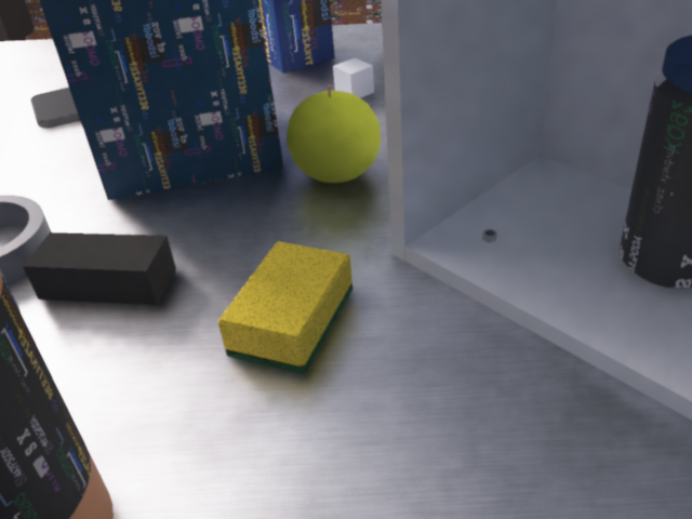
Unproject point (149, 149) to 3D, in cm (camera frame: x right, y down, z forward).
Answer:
(-16.4, -9.2, 60.1)

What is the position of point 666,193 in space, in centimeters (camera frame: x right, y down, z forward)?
(19.4, -4.0, 41.8)

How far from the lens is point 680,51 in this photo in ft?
1.284

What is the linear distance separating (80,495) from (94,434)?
86mm

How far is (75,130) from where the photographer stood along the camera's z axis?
73.0 centimetres

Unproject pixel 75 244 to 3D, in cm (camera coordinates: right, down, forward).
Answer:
(-19.4, -1.0, 51.9)

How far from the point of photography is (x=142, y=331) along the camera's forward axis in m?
0.487

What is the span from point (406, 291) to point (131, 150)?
26.7 cm

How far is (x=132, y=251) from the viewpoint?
507 millimetres

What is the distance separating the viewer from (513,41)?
19.86 inches

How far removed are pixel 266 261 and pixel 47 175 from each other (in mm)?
292

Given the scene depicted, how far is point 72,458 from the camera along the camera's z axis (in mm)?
332

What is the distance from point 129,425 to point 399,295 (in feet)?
0.636

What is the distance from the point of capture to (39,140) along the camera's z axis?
2.357 feet

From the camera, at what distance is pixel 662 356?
41.4 centimetres

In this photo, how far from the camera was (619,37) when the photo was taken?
1.639 ft

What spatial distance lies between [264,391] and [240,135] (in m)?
0.262
